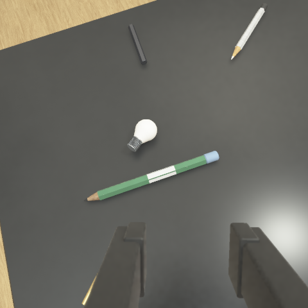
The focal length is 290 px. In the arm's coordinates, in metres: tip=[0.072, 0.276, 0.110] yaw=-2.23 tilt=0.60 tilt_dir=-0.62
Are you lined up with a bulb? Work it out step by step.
Bulb: at (142, 134)
Going straight down, the gripper lands at: (179, 272)
Gap right in the image: about -0.036 m
Gap up in the image: about 0.131 m
Image right, in the arm's axes = (cos(yaw), sin(yaw)) = (cos(-2.23), sin(-2.23)) = (-0.612, -0.790)
Image up, in the arm's axes = (-sin(yaw), cos(yaw)) = (0.790, -0.612)
Move = gap right * image right + gap up * image up = -0.036 * (-0.612, -0.790) + 0.131 * (0.790, -0.612) = (0.126, -0.052) m
Target = tip + move = (0.072, 0.276) + (0.126, -0.052) = (0.198, 0.224) m
Distance to move = sqrt(0.126^2 + (-0.052)^2) = 0.136 m
Lined up (within 0.02 m)? 0.136 >= 0.02, so no
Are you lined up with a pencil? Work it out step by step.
Pencil: at (154, 176)
Going straight down, the gripper lands at: (179, 272)
Gap right in the image: about -0.024 m
Gap up in the image: about 0.089 m
Image right, in the arm's axes = (cos(yaw), sin(yaw)) = (cos(-2.23), sin(-2.23)) = (-0.612, -0.790)
Image up, in the arm's axes = (-sin(yaw), cos(yaw)) = (0.790, -0.612)
Move = gap right * image right + gap up * image up = -0.024 * (-0.612, -0.790) + 0.089 * (0.790, -0.612) = (0.085, -0.036) m
Target = tip + move = (0.072, 0.276) + (0.085, -0.036) = (0.157, 0.240) m
Distance to move = sqrt(0.085^2 + (-0.036)^2) = 0.092 m
Lined up (within 0.02 m)? 0.092 >= 0.02, so no
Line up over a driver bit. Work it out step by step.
Driver bit: at (137, 44)
Going straight down, the gripper lands at: (179, 272)
Gap right in the image: about -0.049 m
Gap up in the image: about 0.272 m
Image right, in the arm's axes = (cos(yaw), sin(yaw)) = (cos(-2.23), sin(-2.23)) = (-0.612, -0.790)
Image up, in the arm's axes = (-sin(yaw), cos(yaw)) = (0.790, -0.612)
Move = gap right * image right + gap up * image up = -0.049 * (-0.612, -0.790) + 0.272 * (0.790, -0.612) = (0.245, -0.128) m
Target = tip + move = (0.072, 0.276) + (0.245, -0.128) = (0.317, 0.148) m
Distance to move = sqrt(0.245^2 + (-0.128)^2) = 0.276 m
Lined up to begin with (within 0.02 m)? 0.276 >= 0.02, so no
